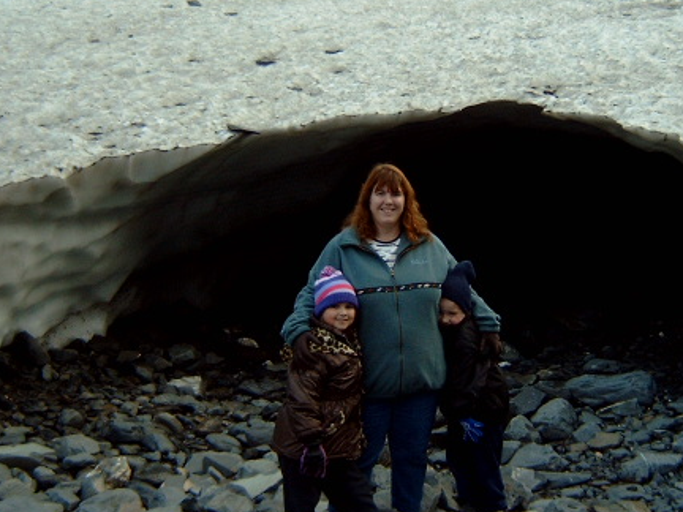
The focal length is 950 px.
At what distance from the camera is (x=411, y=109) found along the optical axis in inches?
177

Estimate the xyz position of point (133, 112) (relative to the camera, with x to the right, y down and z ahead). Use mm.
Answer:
(-959, -663, 4431)

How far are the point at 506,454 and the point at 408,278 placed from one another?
139 cm

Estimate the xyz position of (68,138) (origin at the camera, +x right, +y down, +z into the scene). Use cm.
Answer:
(-118, -51, 417)

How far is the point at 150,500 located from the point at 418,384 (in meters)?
1.19

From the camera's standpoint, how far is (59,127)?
4.28m

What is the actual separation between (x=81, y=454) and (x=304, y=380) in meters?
1.39

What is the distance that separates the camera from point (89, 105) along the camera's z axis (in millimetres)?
4509

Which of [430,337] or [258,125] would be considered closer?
[430,337]

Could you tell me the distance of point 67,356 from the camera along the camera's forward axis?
447 centimetres

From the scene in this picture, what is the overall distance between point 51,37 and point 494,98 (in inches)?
102

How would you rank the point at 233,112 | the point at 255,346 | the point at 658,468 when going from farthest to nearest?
the point at 255,346 > the point at 233,112 > the point at 658,468

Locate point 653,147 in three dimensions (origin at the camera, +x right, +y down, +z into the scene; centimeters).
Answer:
(145, -50, 431)

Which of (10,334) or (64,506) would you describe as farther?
(10,334)

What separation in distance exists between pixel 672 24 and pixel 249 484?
377 centimetres

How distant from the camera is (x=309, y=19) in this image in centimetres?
578

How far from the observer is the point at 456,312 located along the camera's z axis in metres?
2.90

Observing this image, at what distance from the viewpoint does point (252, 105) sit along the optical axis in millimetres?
4517

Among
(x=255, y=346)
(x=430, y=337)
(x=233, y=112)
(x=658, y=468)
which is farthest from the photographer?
(x=255, y=346)

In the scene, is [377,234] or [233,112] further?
[233,112]

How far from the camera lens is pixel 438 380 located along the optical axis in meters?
2.89

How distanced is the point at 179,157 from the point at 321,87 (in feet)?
3.06

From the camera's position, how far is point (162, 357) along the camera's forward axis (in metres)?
4.80
